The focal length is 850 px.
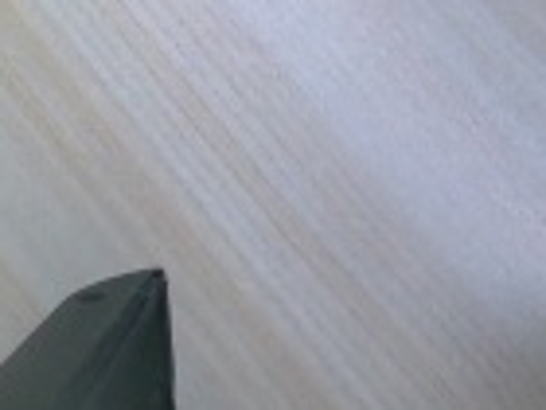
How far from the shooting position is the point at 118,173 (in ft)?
0.50

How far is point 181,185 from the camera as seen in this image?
15.0 centimetres

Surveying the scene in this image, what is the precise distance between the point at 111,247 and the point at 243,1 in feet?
0.16

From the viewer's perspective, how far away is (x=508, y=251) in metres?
0.14

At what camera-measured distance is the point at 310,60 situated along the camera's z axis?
0.15 metres

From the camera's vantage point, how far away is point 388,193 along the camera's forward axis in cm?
14.6

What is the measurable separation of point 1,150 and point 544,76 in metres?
0.10

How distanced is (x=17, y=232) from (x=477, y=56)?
0.09m

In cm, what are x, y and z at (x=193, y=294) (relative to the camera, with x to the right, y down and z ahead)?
(-1.3, 1.6, 14.8)

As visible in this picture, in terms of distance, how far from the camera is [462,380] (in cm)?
14.0

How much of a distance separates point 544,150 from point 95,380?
0.308ft

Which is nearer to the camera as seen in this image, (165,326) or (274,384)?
(165,326)

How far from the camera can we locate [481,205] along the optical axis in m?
0.14

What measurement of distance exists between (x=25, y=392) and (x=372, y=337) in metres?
0.08

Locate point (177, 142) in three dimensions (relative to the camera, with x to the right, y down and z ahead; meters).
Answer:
(-0.016, -0.011, 0.151)

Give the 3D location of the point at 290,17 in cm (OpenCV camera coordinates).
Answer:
(0.4, -3.2, 15.2)

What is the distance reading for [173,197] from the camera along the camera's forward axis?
150 mm

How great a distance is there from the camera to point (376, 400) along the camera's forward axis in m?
0.14
